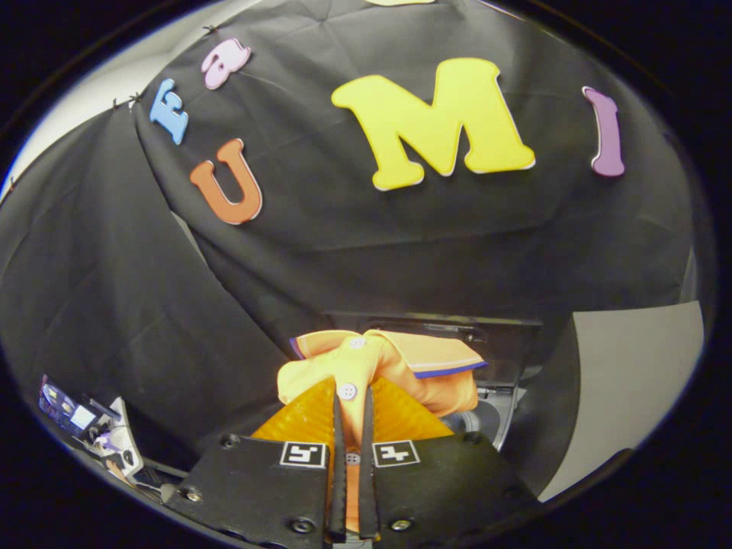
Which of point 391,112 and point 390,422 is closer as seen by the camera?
point 390,422

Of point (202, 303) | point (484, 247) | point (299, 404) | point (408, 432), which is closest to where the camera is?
point (408, 432)

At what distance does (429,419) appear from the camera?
0.285 feet

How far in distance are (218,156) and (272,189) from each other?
0.247 meters

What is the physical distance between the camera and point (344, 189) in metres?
0.561

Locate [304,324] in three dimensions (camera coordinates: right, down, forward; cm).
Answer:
(-27.9, 26.2, 107.8)

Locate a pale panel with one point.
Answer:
(630, 365)

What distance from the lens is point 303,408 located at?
9.7 centimetres

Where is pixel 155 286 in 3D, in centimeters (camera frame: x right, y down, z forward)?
(-87.5, 5.4, 74.2)

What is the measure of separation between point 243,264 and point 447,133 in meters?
0.836

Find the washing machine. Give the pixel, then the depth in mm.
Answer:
(497, 412), 329 mm

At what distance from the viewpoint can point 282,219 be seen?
68.0 centimetres

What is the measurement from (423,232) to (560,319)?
0.607m

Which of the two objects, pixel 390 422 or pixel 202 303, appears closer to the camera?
pixel 390 422

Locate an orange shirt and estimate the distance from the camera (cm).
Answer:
[386, 370], 14.3 cm

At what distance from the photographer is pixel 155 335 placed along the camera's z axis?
727 mm

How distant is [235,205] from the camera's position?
27.20 inches

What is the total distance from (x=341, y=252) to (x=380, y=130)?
406 mm

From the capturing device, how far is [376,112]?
1.290ft

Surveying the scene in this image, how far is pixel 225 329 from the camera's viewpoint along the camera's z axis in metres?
0.979
